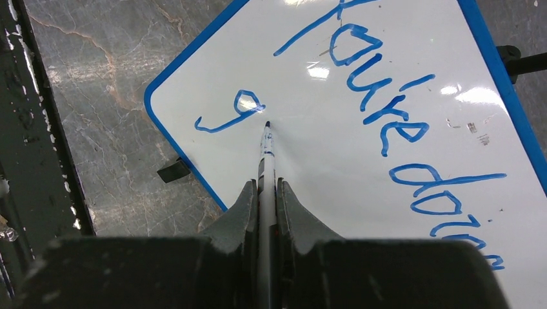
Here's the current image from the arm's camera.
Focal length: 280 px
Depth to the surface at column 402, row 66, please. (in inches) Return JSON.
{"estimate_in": 5.8}

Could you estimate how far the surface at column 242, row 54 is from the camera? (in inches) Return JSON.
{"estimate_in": 6.8}

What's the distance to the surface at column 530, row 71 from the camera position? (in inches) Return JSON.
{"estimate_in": 9.5}

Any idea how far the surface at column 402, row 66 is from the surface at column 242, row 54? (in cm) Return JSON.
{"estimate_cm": 9.2}

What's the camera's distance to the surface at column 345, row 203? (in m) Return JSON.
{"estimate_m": 0.198}

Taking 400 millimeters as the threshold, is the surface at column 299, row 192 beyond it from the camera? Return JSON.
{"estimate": false}

